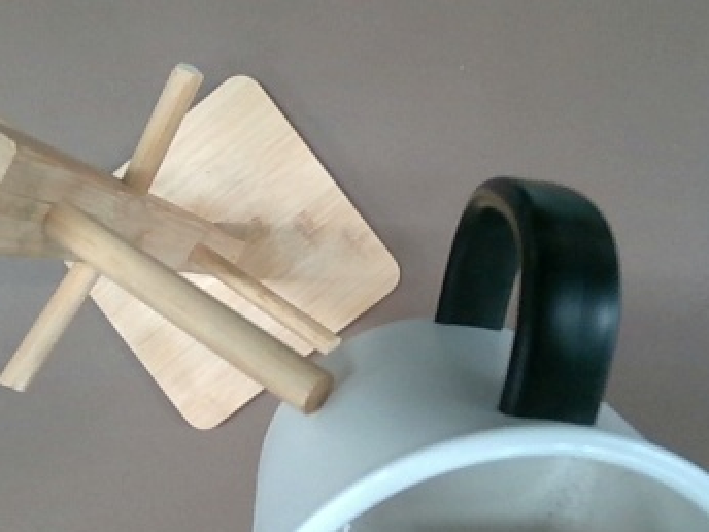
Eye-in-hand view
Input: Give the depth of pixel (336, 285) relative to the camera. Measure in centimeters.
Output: 48.4 cm.
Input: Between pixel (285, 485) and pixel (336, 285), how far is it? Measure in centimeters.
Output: 34.5 cm.
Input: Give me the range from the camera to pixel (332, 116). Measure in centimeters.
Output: 49.7 cm.
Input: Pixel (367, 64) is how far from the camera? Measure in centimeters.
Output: 49.8 cm.
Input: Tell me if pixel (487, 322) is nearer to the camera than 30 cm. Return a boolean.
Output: True
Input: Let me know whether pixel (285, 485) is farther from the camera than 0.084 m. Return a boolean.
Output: True
